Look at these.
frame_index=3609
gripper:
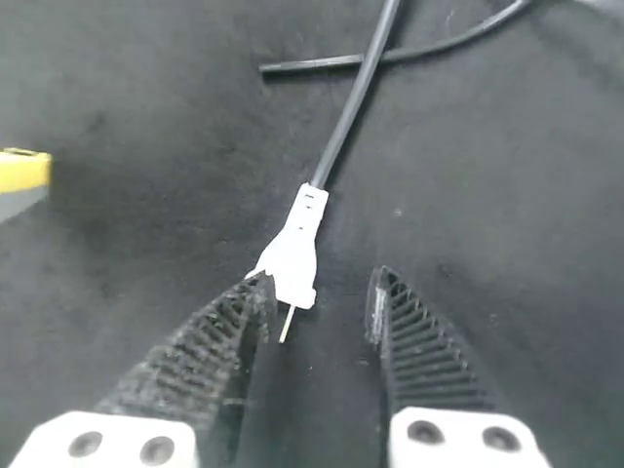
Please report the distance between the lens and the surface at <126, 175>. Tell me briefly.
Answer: Estimated at 166 millimetres.
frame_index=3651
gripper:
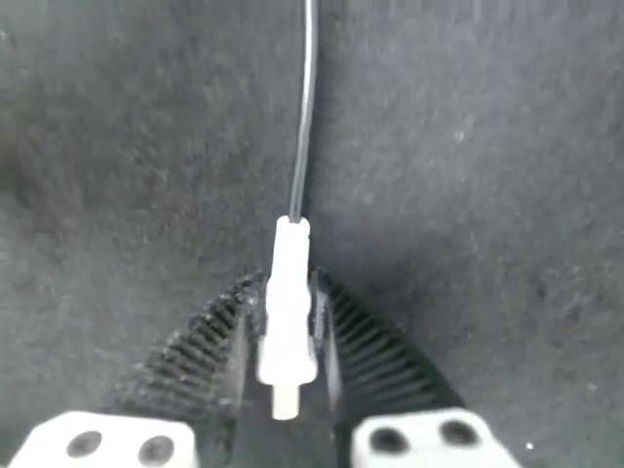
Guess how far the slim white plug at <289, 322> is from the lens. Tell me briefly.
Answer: About 112 millimetres from the camera.
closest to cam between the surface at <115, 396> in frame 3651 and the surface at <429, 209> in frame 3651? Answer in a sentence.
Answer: I'd say the surface at <115, 396> in frame 3651.
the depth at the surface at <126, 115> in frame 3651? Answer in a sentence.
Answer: I'd say 106 millimetres.
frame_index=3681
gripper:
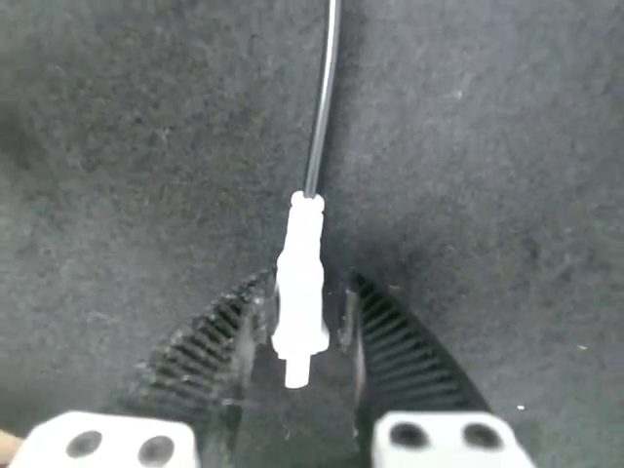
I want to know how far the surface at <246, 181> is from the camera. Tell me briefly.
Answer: Close to 116 millimetres.
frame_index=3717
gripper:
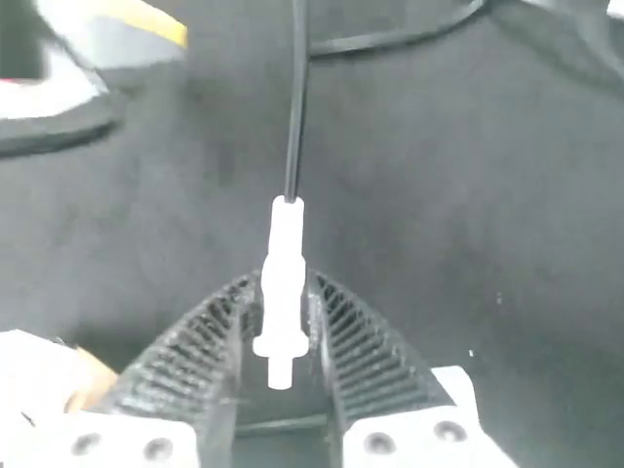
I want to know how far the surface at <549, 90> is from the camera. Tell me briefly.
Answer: 214 millimetres from the camera.
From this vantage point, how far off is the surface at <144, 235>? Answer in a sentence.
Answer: Its depth is about 239 millimetres.
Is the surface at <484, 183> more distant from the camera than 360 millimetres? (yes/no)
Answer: no
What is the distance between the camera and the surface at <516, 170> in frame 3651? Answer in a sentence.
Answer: The camera is 106 millimetres from the surface at <516, 170> in frame 3651.
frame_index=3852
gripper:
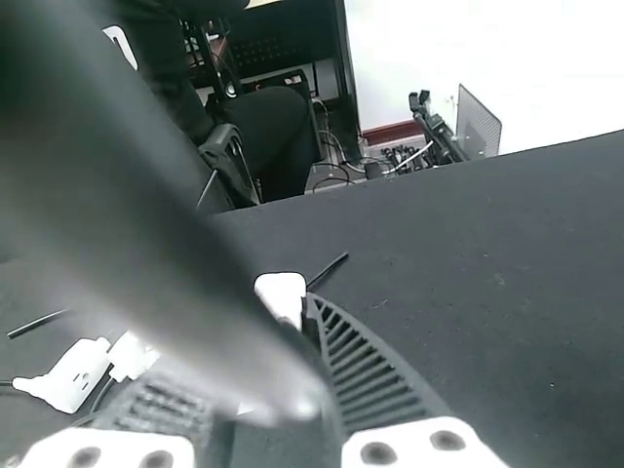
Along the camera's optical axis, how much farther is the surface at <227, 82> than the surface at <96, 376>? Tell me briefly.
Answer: by 493 millimetres
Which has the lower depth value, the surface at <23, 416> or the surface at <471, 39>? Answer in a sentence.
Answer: The surface at <23, 416> is closest.
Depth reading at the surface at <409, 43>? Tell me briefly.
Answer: Roughly 814 millimetres from the viewpoint.
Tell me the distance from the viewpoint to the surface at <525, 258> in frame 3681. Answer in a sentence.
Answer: I'd say 123 millimetres.
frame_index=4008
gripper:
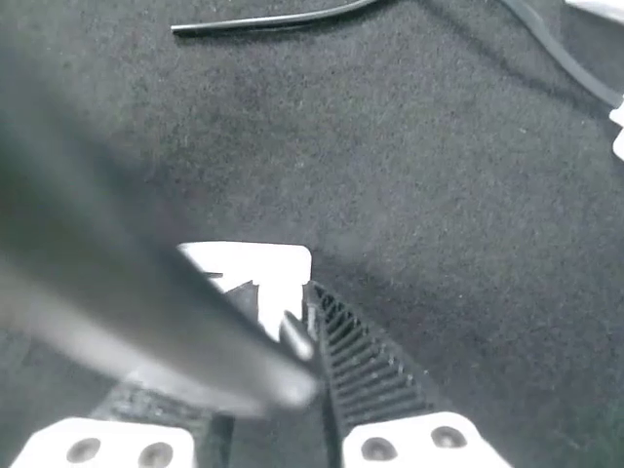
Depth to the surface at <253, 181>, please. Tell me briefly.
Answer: Approximately 163 millimetres.
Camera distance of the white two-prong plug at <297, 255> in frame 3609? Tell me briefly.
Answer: 149 millimetres from the camera.
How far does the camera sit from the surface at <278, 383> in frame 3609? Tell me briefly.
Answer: Depth: 163 millimetres.
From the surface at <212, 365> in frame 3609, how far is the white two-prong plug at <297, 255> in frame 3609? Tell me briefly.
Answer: About 61 millimetres apart.
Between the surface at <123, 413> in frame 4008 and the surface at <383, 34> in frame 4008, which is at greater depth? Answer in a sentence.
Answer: The farther one is the surface at <383, 34> in frame 4008.
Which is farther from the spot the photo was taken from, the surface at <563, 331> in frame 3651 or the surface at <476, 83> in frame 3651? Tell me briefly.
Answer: Looks like the surface at <563, 331> in frame 3651.
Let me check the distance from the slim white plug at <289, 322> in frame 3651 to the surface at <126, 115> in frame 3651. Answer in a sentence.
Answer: My estimate is 64 millimetres.
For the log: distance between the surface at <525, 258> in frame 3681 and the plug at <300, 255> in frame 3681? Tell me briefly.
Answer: Roughly 62 millimetres.
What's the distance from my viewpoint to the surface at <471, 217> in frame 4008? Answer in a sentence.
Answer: It's roughly 161 millimetres from the lens.
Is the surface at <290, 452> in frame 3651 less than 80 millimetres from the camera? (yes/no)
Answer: no
